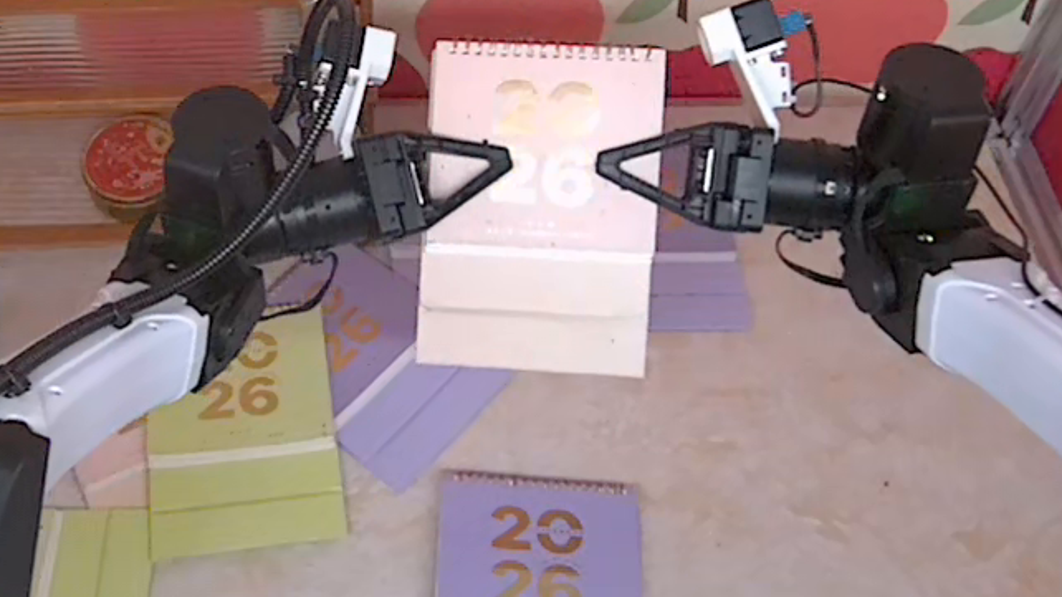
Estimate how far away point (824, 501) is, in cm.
96.2
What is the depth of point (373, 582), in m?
0.92
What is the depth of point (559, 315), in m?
0.79
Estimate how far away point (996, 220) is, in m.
1.15
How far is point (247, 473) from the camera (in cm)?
96.9
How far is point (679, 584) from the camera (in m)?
0.91
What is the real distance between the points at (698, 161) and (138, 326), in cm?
36.7
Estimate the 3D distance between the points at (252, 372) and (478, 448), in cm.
19.7
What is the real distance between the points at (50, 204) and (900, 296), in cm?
76.9
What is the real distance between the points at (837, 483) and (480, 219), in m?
0.41
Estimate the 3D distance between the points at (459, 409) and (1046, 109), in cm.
70.9
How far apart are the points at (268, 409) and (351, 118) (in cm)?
31.8
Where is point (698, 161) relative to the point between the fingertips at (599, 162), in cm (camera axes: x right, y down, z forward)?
5.8, 0.0, -2.5
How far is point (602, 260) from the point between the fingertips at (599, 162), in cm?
6.4
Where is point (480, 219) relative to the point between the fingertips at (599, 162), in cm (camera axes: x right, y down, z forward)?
-7.9, 3.7, -0.5
